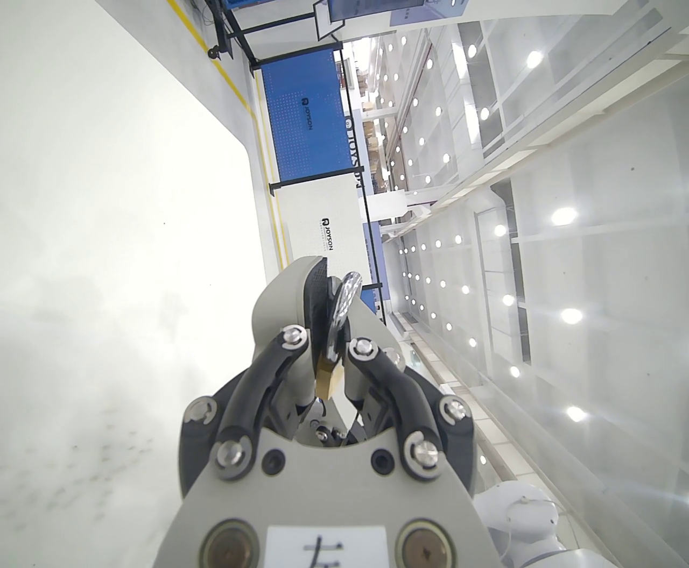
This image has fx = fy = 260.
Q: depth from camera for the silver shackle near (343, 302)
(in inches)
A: Somewhere near 4.4 in.
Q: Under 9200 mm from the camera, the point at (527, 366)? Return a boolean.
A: True
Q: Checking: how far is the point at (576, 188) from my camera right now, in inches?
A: Approximately 134.8 in.
